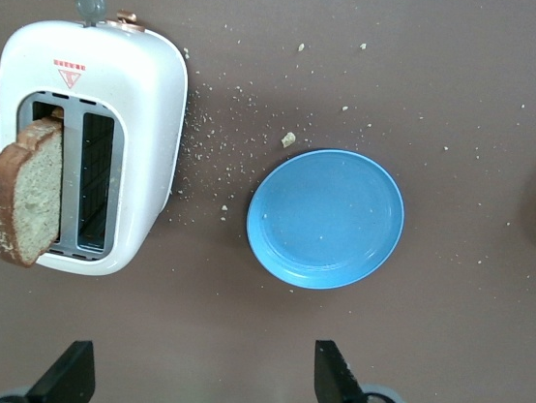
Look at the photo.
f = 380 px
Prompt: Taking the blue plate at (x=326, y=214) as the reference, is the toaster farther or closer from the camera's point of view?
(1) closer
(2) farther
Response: (1)

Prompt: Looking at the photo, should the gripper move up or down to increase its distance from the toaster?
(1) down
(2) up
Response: (1)

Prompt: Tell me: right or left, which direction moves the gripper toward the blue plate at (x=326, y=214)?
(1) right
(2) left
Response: (1)

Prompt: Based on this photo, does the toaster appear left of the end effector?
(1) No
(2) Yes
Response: (2)

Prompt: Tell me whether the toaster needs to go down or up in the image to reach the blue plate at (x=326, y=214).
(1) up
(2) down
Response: (2)

